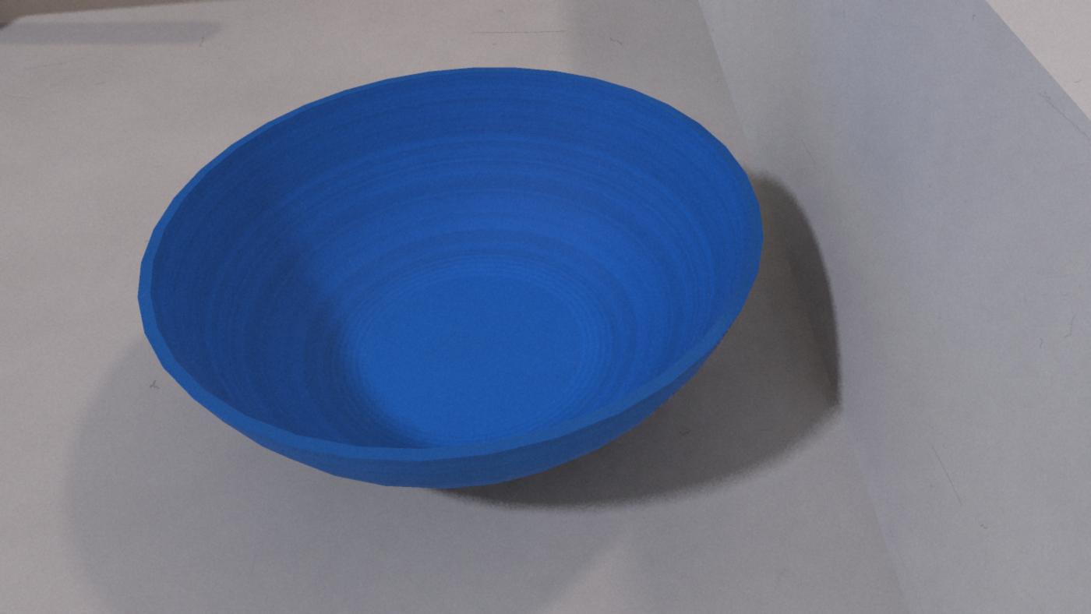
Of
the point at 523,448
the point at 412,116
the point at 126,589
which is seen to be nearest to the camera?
the point at 523,448

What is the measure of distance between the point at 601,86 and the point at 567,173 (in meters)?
0.03

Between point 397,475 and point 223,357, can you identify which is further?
point 223,357

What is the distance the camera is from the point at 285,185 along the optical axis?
279 mm

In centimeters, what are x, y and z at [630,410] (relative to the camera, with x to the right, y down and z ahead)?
(1.8, 2.1, 18.9)

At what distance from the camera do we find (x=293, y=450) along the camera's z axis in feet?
0.61

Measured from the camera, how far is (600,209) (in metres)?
0.29

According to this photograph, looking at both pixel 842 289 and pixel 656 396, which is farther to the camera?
pixel 842 289

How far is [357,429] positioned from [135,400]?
0.07 metres

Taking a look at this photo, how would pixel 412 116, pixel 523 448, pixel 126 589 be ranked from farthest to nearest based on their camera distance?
pixel 412 116, pixel 126 589, pixel 523 448

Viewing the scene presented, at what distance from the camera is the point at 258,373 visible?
0.24 meters

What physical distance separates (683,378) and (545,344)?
77mm

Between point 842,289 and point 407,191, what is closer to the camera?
point 842,289

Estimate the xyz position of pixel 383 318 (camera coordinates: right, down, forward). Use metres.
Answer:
(-0.050, 0.003, 0.280)

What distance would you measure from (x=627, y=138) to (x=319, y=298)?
4.16 inches

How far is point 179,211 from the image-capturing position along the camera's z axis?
0.808ft

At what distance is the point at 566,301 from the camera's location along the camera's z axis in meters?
0.28

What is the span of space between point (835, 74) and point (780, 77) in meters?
0.06

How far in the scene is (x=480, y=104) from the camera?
296 mm

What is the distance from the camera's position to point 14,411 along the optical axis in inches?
10.47

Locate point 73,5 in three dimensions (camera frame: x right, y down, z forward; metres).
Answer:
(-0.243, -0.155, 0.473)

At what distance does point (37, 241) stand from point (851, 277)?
0.27 meters

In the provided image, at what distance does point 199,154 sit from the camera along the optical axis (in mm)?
362
